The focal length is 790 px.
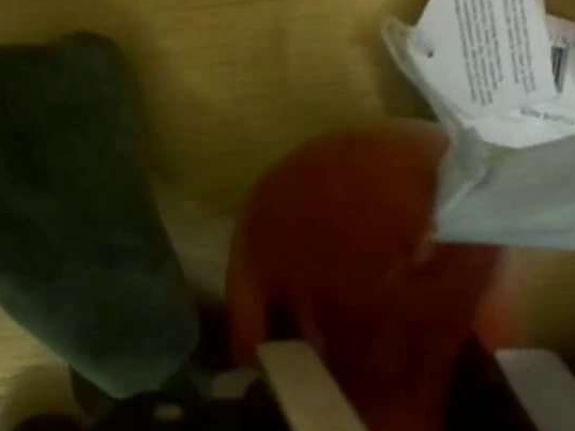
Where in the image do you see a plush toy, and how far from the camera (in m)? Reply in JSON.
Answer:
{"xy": [357, 232], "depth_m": 0.145}

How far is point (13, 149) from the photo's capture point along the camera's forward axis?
16.4cm

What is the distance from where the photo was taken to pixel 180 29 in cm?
17.7

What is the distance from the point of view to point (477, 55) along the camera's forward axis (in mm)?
185

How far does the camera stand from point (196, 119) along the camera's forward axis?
18.5 centimetres

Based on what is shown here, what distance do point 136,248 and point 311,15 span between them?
66 mm

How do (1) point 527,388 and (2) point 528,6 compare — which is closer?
(1) point 527,388

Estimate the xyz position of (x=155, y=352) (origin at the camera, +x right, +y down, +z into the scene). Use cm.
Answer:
(-3.1, 3.2, 17.9)

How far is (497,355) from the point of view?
0.469ft

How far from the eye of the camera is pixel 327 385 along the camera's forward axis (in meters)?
0.123

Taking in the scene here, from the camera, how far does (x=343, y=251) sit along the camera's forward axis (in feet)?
0.475

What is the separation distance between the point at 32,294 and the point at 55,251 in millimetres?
11

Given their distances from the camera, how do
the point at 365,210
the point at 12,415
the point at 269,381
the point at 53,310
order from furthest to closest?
the point at 12,415 → the point at 53,310 → the point at 365,210 → the point at 269,381

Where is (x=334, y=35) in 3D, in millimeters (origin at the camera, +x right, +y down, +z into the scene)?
(10, -41, 182)

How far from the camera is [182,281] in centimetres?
18.7

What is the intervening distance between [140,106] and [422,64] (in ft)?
0.213

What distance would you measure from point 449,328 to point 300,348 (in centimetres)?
2.7
